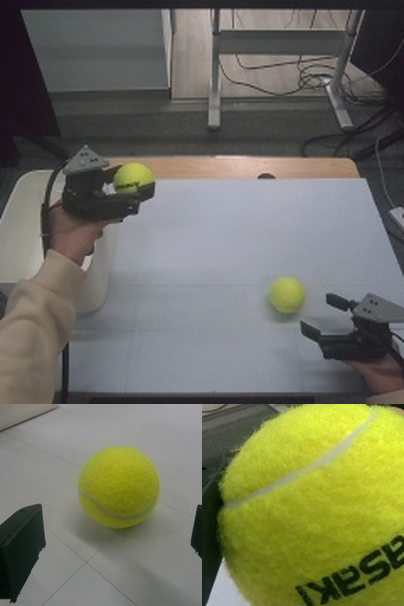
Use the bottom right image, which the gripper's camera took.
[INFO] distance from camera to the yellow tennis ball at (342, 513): 7.3 centimetres.
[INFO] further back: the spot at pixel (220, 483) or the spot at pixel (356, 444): The spot at pixel (220, 483).
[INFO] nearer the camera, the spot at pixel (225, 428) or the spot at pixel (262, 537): The spot at pixel (262, 537).
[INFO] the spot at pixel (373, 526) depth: 7.3 centimetres.
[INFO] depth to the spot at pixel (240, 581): 9.1 centimetres.
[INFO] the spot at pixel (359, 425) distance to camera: 7.9 centimetres.
